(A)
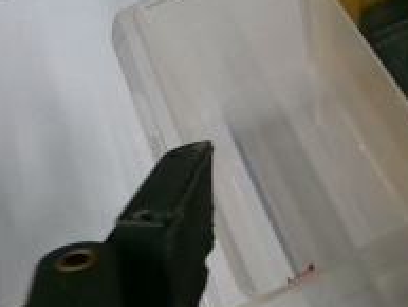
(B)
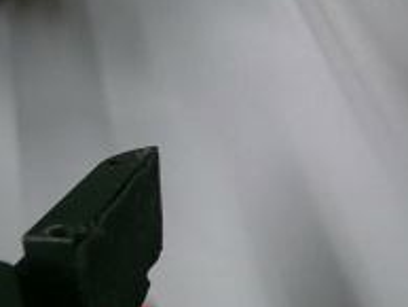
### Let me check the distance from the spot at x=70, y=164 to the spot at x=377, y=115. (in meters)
roughly 0.131 metres

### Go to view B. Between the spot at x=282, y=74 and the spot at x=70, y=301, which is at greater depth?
the spot at x=282, y=74

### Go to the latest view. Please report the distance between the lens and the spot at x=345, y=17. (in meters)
roughly 0.206 metres

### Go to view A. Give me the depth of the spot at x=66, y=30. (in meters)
roughly 0.329 metres

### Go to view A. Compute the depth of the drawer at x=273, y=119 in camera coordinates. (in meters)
roughly 0.260 metres

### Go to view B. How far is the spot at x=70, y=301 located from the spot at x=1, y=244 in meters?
roughly 0.144 metres

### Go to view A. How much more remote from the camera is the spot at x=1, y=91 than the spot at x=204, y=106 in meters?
roughly 0.043 metres

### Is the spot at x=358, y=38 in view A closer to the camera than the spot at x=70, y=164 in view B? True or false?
true

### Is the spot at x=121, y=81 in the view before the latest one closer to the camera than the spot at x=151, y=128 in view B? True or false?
false

